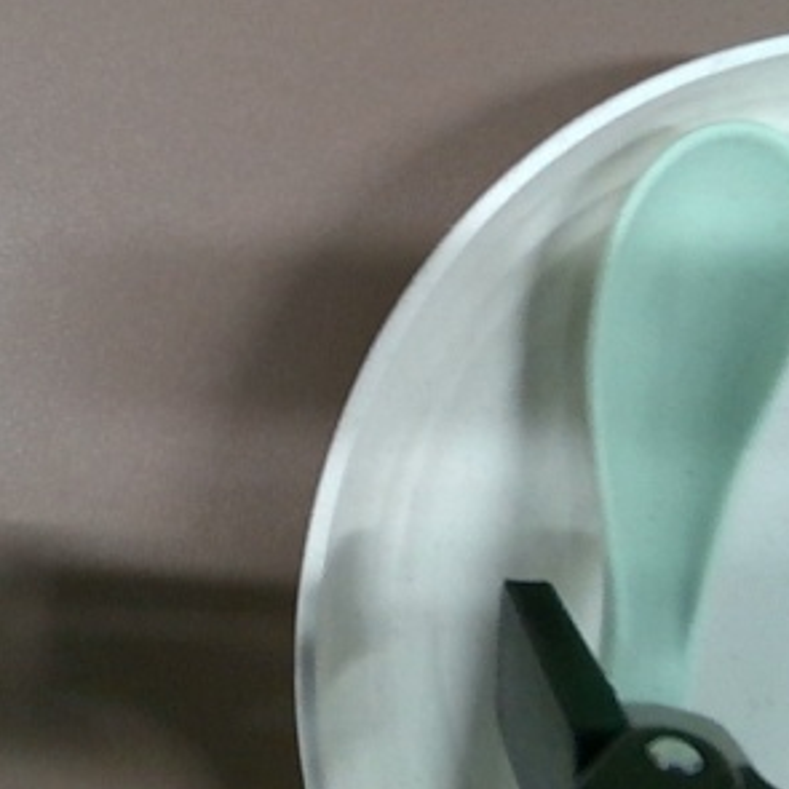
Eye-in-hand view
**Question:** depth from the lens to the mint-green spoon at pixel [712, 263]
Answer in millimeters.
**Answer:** 179 mm

